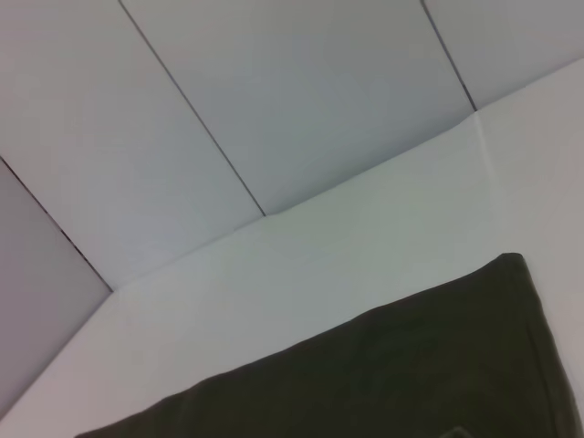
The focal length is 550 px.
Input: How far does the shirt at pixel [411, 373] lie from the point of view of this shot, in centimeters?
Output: I'd say 42.2 cm.
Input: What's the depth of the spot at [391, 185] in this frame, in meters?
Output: The spot at [391, 185] sits about 0.811 m away.
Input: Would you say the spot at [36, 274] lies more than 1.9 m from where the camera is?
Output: Nope
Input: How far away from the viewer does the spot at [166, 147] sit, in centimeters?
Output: Looks like 100.4 cm.
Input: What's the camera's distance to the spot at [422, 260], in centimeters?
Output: Somewhere near 56.6 cm.
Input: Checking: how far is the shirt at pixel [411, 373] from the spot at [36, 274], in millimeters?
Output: 872 mm
